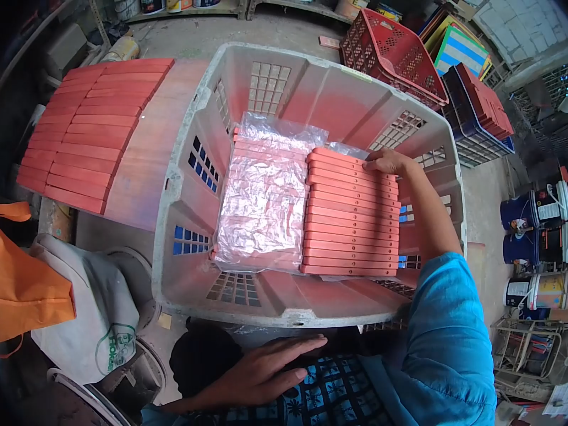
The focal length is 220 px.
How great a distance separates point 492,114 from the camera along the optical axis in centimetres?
59.6

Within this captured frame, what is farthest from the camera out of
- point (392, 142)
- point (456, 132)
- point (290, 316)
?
point (456, 132)

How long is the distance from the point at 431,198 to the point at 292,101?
1.011 ft

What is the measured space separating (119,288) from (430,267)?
61.5cm

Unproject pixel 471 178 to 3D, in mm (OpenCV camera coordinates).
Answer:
(1253, -244, 1055)

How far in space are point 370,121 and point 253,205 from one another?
304 mm

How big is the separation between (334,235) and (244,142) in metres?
0.270

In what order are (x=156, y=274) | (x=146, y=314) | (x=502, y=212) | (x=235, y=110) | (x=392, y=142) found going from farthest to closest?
(x=502, y=212), (x=146, y=314), (x=392, y=142), (x=235, y=110), (x=156, y=274)

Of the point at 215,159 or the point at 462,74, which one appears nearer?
the point at 215,159

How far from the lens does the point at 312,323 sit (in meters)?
0.225

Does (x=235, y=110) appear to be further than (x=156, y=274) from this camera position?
Yes

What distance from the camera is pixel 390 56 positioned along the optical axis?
0.995 metres

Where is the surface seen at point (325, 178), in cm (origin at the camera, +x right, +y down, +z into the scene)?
(8.6, -7.1, 44.1)

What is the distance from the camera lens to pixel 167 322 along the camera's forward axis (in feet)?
1.974

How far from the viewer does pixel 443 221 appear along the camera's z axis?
0.270m

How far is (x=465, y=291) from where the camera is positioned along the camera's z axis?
0.181 meters

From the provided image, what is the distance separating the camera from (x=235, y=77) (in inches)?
13.34

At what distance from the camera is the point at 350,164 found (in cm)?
46.1

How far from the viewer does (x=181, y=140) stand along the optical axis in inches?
9.05

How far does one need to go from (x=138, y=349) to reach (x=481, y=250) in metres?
1.322

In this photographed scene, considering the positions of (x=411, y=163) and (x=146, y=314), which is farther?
(x=146, y=314)

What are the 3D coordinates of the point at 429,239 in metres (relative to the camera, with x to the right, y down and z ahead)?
(0.215, 0.038, 0.271)

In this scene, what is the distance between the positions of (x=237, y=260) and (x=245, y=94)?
317 mm
